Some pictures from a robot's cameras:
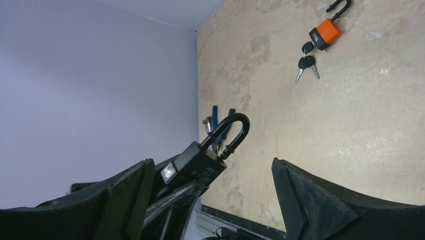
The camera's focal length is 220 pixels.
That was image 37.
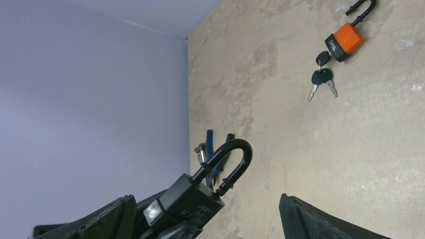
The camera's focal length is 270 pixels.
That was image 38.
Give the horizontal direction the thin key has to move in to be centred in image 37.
left
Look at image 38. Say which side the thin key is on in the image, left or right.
right
